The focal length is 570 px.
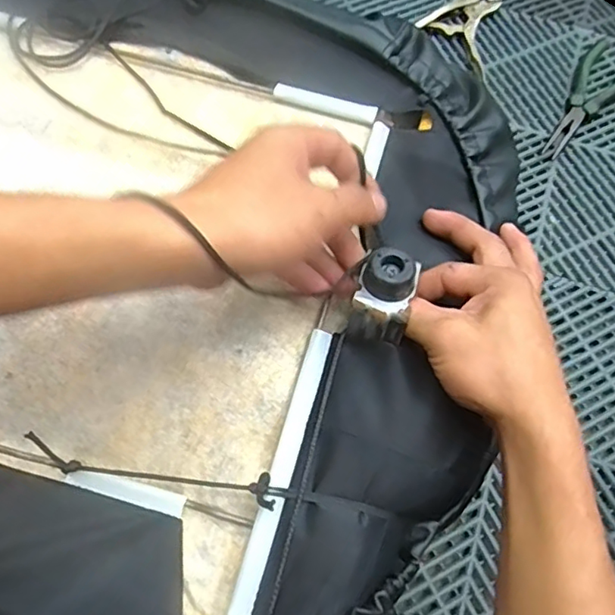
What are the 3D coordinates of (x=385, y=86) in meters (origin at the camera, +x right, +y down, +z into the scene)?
(0.058, -0.164, 0.429)

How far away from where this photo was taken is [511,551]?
286 mm

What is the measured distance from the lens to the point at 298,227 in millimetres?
273

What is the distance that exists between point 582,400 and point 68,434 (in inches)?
20.01

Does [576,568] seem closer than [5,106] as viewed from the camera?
Yes

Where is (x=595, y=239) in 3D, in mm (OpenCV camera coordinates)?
(343, -81, 675)

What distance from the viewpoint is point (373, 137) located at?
1.357 feet

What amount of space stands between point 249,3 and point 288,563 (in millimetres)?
401

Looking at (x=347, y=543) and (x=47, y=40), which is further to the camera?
(x=47, y=40)

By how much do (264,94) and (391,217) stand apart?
13.3cm

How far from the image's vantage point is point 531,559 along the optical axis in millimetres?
276

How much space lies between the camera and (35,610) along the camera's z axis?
12.58 inches

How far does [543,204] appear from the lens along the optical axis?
0.693m

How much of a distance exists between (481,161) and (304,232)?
200mm

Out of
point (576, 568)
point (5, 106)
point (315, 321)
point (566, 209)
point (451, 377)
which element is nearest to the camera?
point (576, 568)

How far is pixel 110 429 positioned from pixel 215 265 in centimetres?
16.7

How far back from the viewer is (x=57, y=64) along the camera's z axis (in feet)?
1.396

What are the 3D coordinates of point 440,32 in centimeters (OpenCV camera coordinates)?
(17.9, -37.0, 77.8)

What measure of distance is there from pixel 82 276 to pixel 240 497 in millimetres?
182

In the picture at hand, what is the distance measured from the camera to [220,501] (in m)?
0.366

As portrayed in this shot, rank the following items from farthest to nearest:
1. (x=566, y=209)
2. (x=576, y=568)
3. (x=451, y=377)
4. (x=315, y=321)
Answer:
(x=566, y=209)
(x=315, y=321)
(x=451, y=377)
(x=576, y=568)

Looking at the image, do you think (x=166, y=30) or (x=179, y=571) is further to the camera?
(x=166, y=30)

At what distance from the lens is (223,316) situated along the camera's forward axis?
36.5 centimetres
